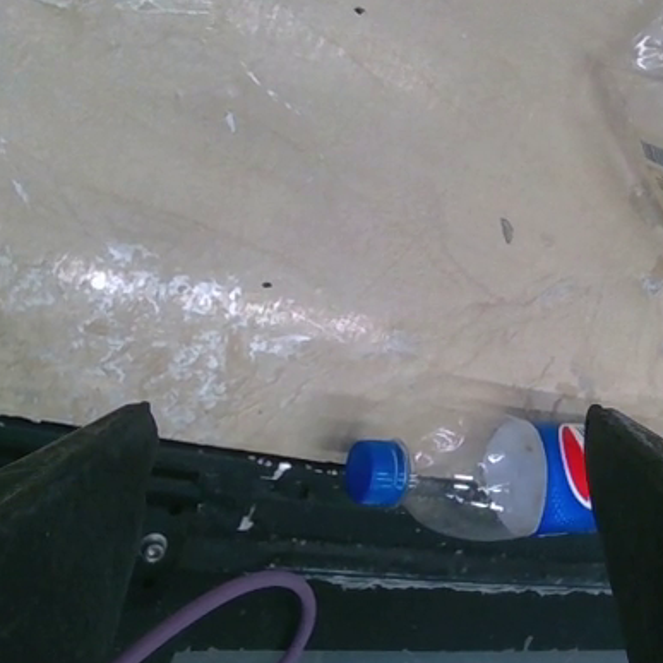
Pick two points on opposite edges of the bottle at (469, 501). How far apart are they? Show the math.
True size: about 5.6 cm
Edge pixels: (463, 435), (473, 540)
Size in pixels = sqrt((473 - 463)^2 + (540 - 435)^2) = 105 px
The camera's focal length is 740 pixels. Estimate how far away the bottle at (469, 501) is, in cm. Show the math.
Distance from the camera = focal length * true size / size in pixels = 740 * 5.6 / 105 = 39.5 cm
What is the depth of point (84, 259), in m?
0.288
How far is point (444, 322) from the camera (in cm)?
37.3
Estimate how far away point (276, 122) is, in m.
0.302
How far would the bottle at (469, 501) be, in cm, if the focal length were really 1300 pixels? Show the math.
Distance from the camera = focal length * true size / size in pixels = 1300 * 5.6 / 105 = 69.3 cm
